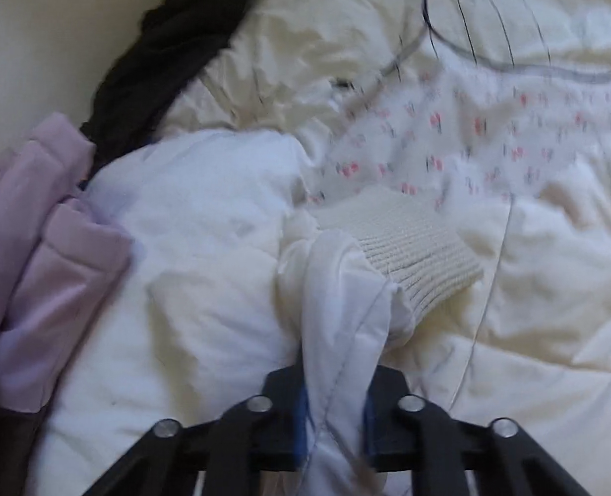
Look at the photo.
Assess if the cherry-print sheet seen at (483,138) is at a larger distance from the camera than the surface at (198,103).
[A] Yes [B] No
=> B
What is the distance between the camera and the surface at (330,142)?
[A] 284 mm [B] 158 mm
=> A
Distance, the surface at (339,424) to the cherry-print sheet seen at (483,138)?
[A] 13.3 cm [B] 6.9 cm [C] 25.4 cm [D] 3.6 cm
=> C
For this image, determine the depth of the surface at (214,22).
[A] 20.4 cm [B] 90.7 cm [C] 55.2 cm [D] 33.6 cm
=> D
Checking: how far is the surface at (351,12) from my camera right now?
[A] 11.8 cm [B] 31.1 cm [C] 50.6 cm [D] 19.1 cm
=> B
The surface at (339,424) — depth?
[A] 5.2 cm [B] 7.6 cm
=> B
